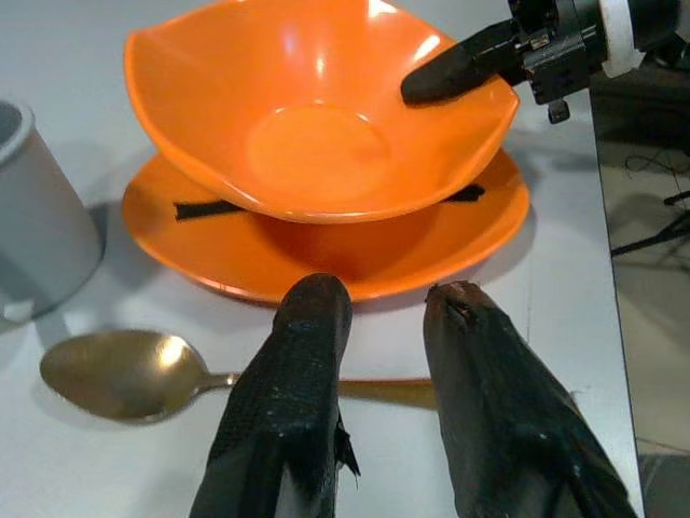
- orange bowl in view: YES
